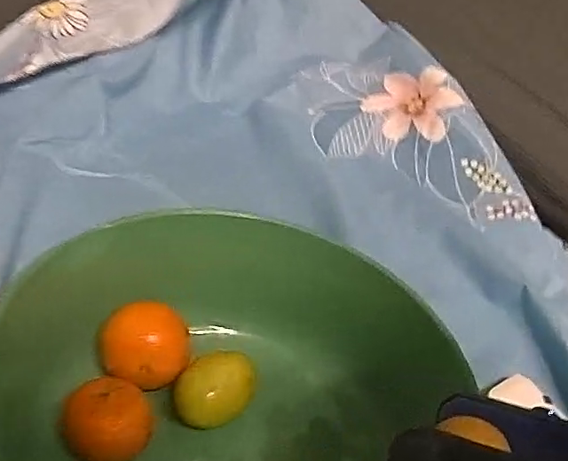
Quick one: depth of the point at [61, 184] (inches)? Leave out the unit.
15.6
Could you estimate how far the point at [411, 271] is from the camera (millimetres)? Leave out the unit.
441
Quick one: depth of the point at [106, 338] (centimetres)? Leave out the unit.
25.4
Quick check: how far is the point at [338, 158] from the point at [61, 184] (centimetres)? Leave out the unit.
29.4
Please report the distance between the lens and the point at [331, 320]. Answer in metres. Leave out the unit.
0.295
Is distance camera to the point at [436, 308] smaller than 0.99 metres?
yes
